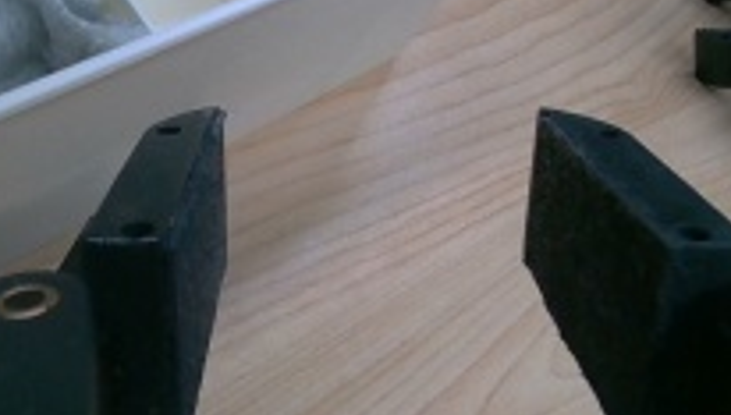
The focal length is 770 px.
Relative to the camera, pixel x=665, y=44 sits at a depth of twelve inches.
The distance from pixel x=665, y=44 to pixel x=267, y=395 is nine inches.
The z-distance from the camera to pixel x=505, y=292 is nine inches.
The distance from pixel x=267, y=104 to pixel x=505, y=292 is three inches.
Measured from the camera, pixel x=58, y=101 sits behind pixel x=661, y=242 by two inches.
Of pixel x=267, y=395 and pixel x=278, y=147, the one with the larger depth is pixel x=278, y=147.
Pixel x=278, y=147 lies at a distance from pixel x=58, y=101 of about four inches.
